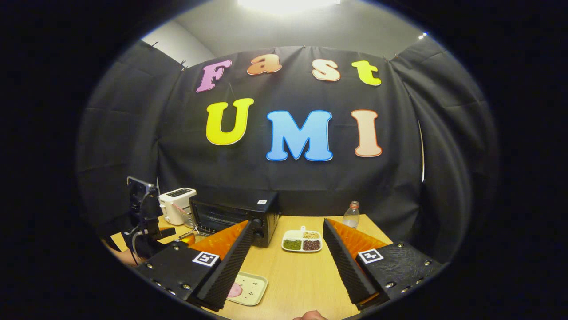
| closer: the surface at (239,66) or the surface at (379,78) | surface at (379,78) |
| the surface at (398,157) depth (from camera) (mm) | 648 |
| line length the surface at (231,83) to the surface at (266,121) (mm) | 479 |
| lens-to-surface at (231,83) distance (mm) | 815 |
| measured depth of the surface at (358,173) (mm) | 685 |
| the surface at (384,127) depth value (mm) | 670 |
